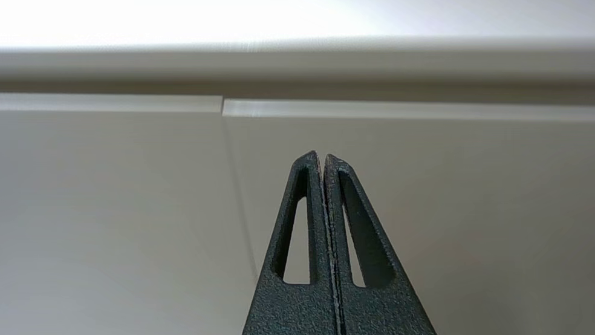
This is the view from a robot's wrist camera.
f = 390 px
Can you tell if the spot at pixel (572, 195) is more than 170 mm away from the camera? True or false? -> true
Need depth of the spot at pixel (2, 28) from the camera. -> 310 mm
What distance is there between the spot at pixel (263, 136) and the spot at pixel (2, 28)? -> 226 mm
At what distance from the camera does the spot at pixel (263, 136) appear? -> 315 mm
